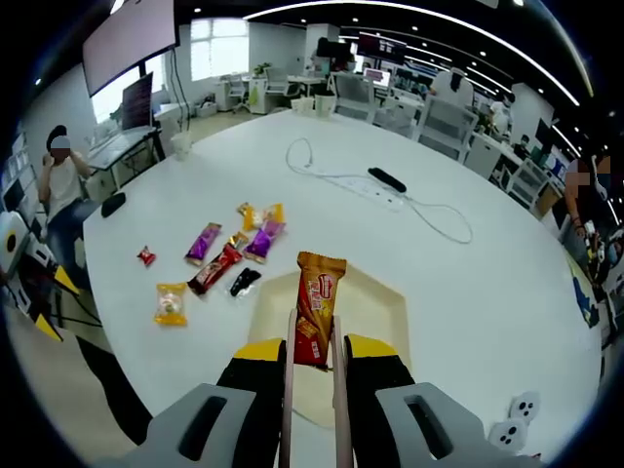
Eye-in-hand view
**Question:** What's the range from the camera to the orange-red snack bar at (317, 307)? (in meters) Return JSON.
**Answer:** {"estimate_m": 0.130}

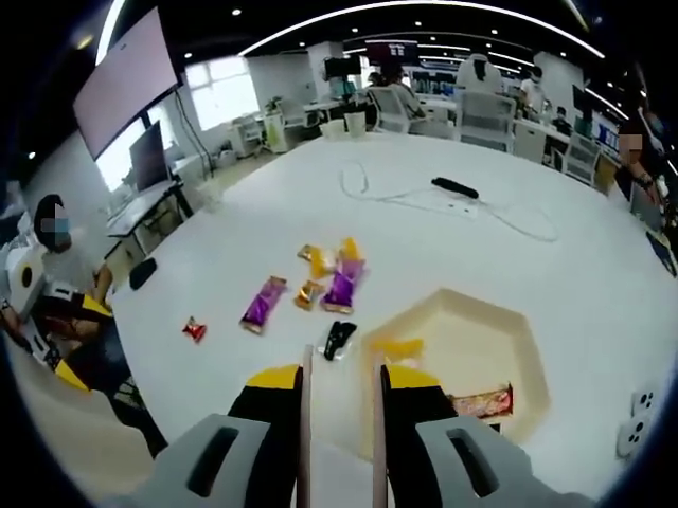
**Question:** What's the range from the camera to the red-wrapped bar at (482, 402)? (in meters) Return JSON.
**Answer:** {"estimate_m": 0.155}

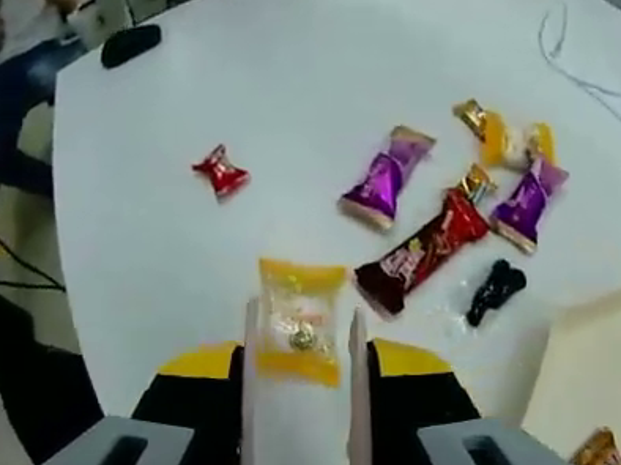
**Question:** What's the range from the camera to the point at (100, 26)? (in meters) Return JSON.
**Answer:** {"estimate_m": 2.071}

